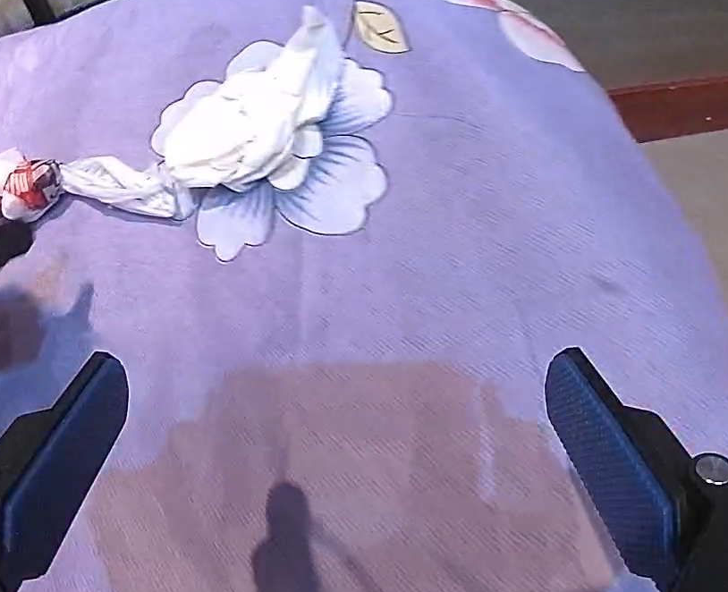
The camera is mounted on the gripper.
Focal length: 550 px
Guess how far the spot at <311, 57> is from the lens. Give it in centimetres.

27

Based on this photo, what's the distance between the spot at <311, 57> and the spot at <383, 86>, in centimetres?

4

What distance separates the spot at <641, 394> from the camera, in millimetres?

165

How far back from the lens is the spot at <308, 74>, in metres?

0.27

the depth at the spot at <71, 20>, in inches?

15

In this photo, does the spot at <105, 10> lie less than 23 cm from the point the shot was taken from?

no

